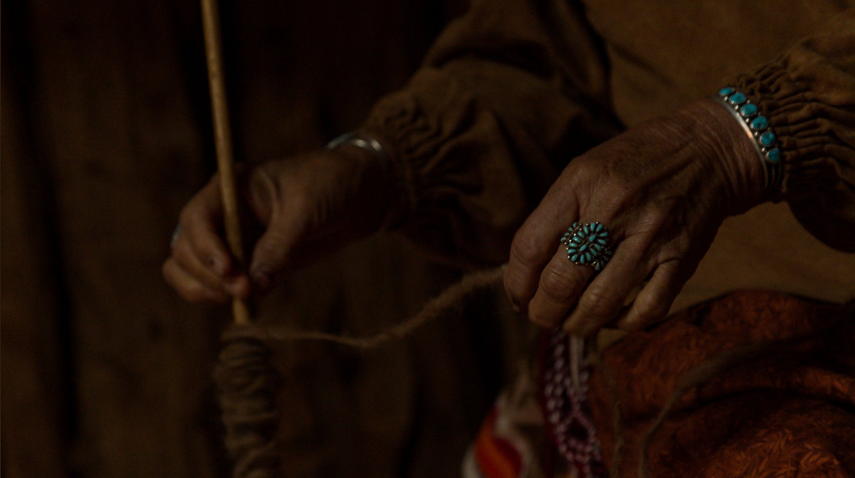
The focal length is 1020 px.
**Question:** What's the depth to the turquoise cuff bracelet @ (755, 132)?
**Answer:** 20.0 inches.

